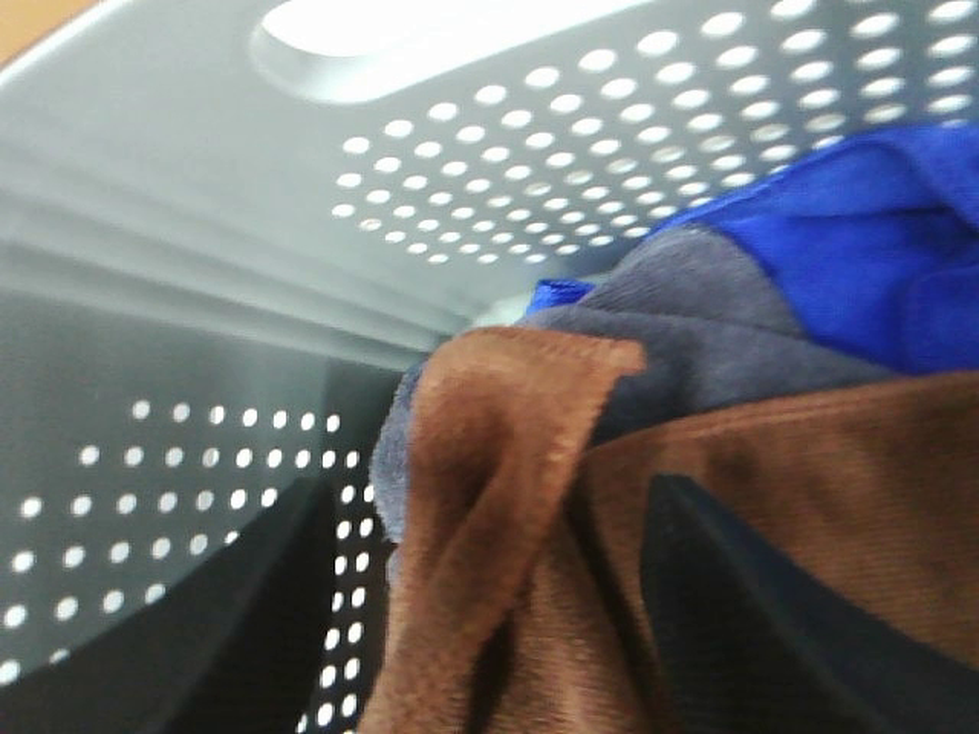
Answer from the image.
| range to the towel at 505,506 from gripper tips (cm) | 0.9 |
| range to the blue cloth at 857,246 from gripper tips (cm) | 10.4 |
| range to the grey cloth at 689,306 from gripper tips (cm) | 8.4 |
